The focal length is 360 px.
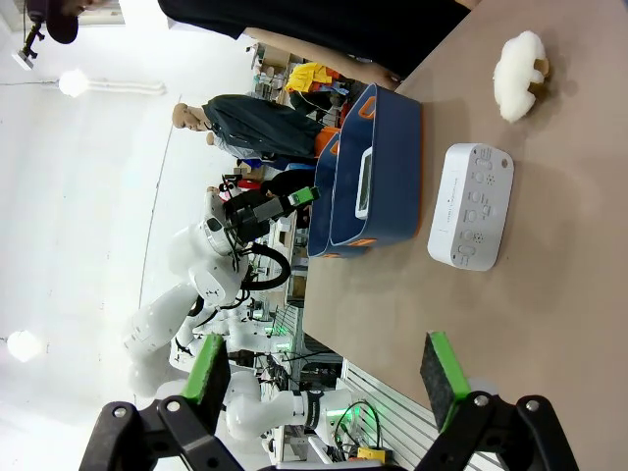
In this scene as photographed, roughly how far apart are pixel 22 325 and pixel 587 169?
17.535 ft

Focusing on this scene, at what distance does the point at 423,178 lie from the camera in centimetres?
56.2

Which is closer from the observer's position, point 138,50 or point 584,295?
point 584,295

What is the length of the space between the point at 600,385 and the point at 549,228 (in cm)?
15.8

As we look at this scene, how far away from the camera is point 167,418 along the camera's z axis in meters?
0.09

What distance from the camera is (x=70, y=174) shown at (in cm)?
398.9

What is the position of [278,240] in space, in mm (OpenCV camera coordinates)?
(-256, -9, 2483)

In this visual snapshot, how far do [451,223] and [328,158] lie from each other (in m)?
0.61

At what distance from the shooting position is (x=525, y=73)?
291mm

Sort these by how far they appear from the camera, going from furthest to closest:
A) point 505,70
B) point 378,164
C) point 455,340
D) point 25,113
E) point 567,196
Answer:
point 25,113 → point 378,164 → point 455,340 → point 505,70 → point 567,196

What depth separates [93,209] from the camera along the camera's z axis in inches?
162.06

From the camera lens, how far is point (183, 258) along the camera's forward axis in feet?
2.19

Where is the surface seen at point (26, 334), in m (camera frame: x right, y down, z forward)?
(-3.811, 1.213, 3.477)

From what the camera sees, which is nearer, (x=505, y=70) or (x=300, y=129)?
(x=505, y=70)

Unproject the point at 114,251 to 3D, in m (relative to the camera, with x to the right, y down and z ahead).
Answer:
(-2.646, 0.125, 4.195)

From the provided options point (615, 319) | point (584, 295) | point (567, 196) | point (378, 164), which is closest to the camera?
point (615, 319)

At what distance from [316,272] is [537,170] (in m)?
0.89

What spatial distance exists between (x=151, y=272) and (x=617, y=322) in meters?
4.86

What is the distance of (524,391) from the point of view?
0.29 metres

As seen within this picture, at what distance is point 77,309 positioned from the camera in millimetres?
3861

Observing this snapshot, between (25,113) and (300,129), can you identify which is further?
(25,113)

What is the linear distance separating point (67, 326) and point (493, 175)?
16.321 ft

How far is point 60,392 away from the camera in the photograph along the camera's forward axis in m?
3.58
